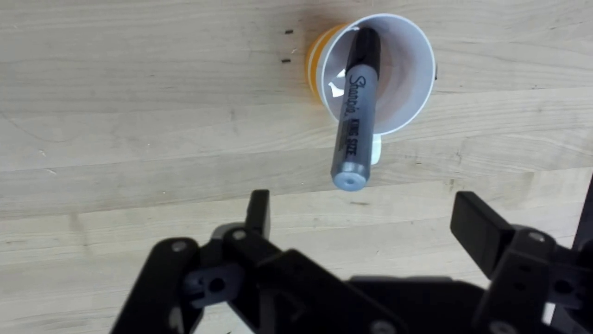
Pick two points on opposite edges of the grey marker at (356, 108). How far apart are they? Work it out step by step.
True span ≈ 1.9 cm
Endpoints: (341, 108), (375, 110)
Span in pixels = √((375 - 341)² + (110 - 108)²) = 34 px
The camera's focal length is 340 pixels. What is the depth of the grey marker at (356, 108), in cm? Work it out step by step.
Distance = focal length × true span / span in pixels = 340 × 1.9 / 34 = 19.0 cm
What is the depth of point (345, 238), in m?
0.341
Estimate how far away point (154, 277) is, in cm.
9.3
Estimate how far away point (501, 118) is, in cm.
32.2
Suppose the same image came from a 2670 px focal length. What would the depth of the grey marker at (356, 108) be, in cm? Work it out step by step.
Distance = focal length × true span / span in pixels = 2670 × 1.9 / 34 = 149.2 cm
